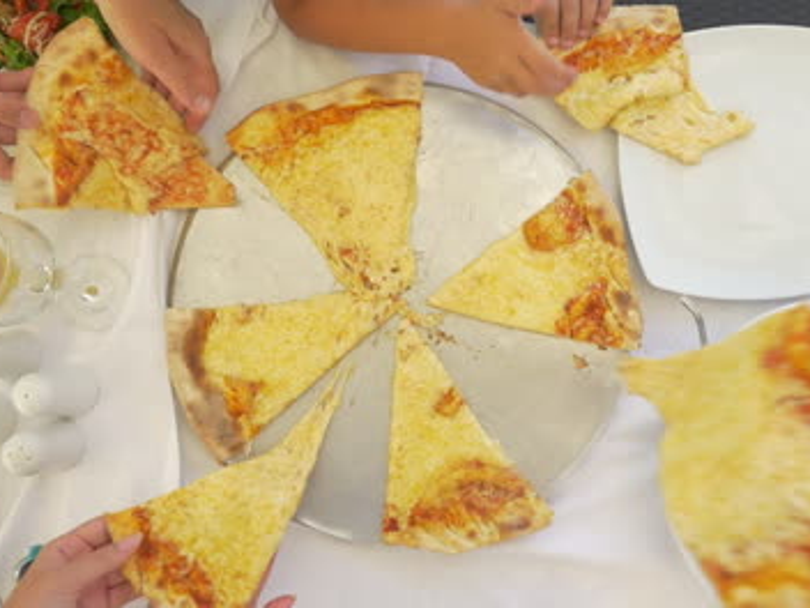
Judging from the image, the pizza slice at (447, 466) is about 0.21 m long.
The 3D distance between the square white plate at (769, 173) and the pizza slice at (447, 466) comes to 0.40 m.
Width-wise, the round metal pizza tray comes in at 0.43 m.
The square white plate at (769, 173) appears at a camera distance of 0.89 m.
